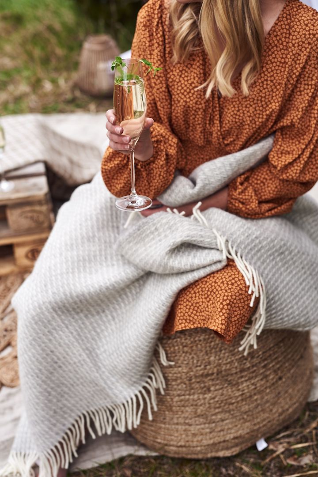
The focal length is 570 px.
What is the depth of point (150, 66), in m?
1.155
